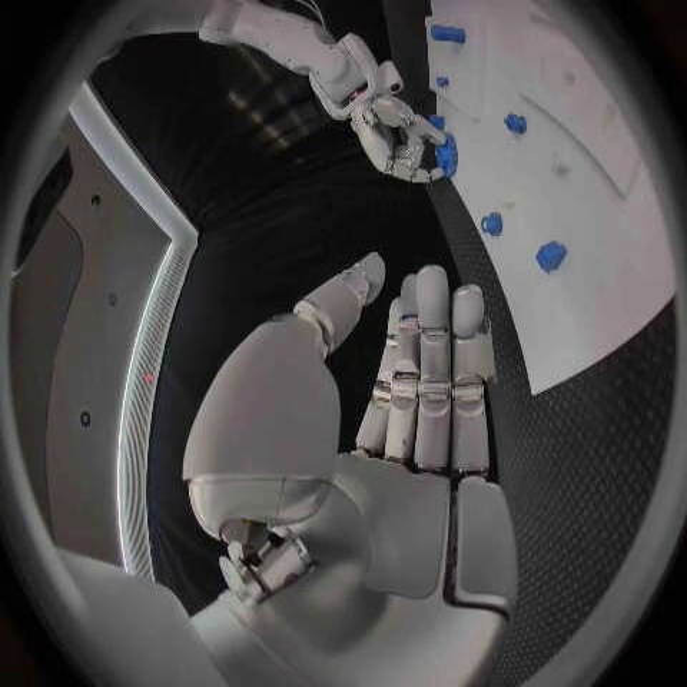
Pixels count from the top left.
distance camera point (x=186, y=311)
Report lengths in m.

1.092 meters.

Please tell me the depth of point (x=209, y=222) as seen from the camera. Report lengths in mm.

1325 millimeters.

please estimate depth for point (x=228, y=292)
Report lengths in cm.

98.4 centimeters.

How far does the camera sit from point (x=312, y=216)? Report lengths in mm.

966 millimeters.

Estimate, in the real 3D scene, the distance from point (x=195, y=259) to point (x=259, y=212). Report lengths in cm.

69.2 centimeters.

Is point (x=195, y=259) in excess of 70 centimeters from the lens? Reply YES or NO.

YES.

